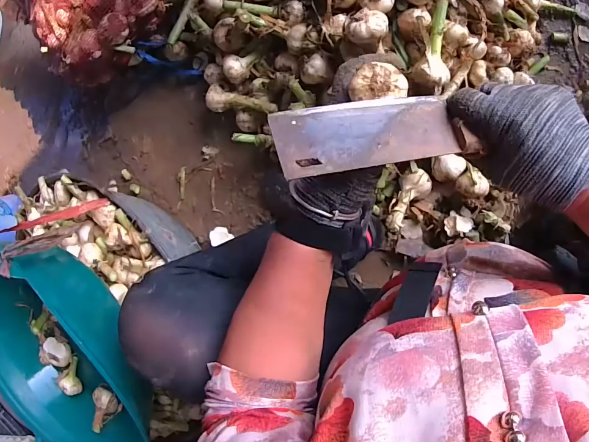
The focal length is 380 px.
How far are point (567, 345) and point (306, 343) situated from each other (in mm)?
213

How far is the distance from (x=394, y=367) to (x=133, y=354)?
27.5cm

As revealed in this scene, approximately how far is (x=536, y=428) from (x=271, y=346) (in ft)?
0.700

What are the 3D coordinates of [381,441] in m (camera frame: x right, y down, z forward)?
(0.042, 0.123, 0.178)

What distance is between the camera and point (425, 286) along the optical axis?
1.037ft

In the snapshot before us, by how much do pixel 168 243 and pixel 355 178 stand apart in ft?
1.569

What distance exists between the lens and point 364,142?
24.6cm

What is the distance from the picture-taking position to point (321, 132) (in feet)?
0.811

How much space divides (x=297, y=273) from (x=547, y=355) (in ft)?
0.643

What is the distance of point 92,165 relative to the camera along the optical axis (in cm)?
87.2

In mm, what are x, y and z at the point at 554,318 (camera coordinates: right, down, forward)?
(166, 69, 197)

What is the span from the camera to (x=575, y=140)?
21.1cm

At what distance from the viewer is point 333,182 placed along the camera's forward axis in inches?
11.04

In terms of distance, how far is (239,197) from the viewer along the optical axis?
29.61 inches

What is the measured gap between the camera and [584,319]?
18.5 cm

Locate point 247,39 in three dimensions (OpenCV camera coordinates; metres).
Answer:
(-0.095, -0.316, 0.608)

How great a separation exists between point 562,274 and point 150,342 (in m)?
0.422

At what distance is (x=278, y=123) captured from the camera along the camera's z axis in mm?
249
